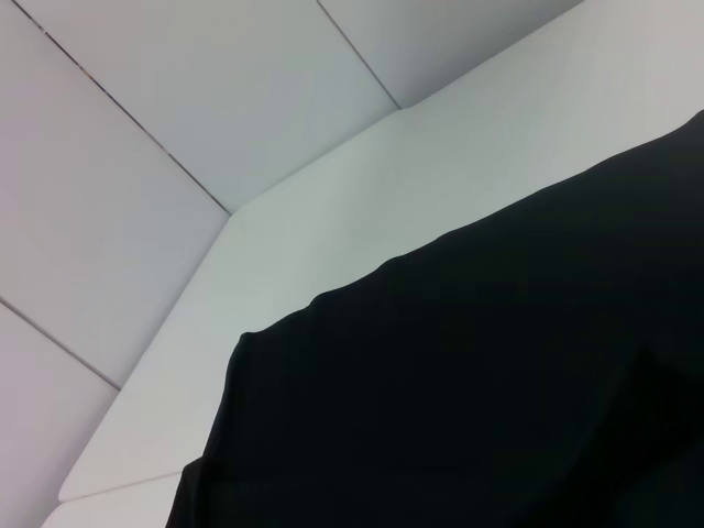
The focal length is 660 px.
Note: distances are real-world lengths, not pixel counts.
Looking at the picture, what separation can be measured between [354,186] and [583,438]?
57.1 cm

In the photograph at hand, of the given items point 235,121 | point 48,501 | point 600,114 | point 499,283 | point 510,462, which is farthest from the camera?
point 235,121

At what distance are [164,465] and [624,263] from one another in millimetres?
497

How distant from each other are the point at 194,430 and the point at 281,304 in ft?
0.561

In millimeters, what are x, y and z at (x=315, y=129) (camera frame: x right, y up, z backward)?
(-67, 212, -1031)

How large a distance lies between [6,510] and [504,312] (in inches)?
26.73

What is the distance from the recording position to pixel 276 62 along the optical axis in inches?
37.81

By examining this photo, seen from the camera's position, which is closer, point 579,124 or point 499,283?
point 499,283

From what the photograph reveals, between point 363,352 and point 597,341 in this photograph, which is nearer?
point 597,341

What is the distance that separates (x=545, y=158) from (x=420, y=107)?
35.3 centimetres

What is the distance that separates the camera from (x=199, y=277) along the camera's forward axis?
107.3 centimetres

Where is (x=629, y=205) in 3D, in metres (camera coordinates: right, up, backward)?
(0.192, 0.044, -0.477)

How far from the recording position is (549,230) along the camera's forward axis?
20.55 inches

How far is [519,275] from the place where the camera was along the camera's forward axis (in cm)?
50.7

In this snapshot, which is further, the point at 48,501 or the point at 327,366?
the point at 48,501

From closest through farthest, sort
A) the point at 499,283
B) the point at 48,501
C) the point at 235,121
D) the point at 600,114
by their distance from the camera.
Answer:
the point at 499,283, the point at 600,114, the point at 48,501, the point at 235,121

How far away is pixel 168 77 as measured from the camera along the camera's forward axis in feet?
3.329

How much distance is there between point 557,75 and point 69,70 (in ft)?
2.361

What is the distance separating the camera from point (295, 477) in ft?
1.705

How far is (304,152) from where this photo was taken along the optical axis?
1.069 m

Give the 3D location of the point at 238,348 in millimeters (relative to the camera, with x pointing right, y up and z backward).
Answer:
(-136, -92, -752)

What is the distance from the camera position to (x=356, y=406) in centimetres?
53.3

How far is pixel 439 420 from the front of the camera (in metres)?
0.457
